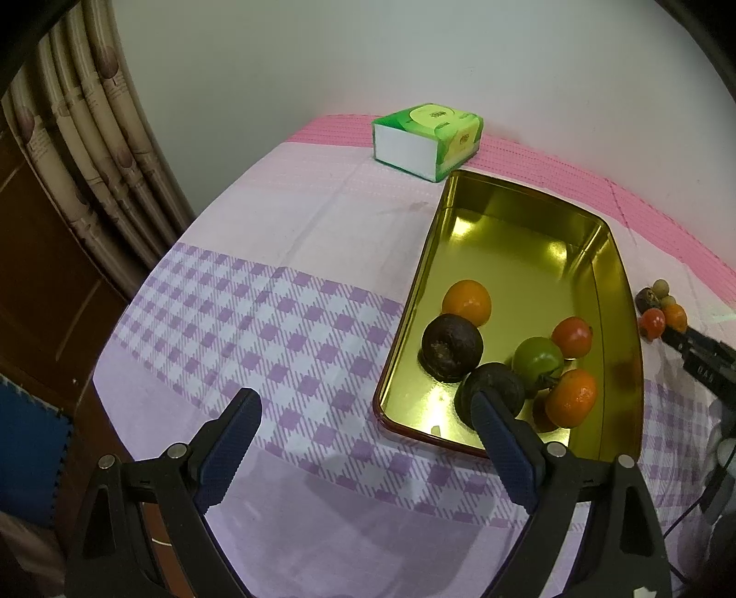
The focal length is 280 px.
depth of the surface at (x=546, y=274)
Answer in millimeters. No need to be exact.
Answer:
Roughly 235 mm.
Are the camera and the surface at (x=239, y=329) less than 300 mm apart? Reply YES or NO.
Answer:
YES
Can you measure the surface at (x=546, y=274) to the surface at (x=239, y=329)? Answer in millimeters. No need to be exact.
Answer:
~288 mm
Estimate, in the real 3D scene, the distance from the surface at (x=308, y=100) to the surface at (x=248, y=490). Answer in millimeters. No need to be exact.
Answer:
Close to 657 mm.
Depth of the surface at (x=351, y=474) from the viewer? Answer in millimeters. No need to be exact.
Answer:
Somewhere near 162 mm.
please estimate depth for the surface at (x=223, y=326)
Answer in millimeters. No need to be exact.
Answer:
Close to 226 mm.
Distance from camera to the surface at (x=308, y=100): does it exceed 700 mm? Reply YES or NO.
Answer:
NO
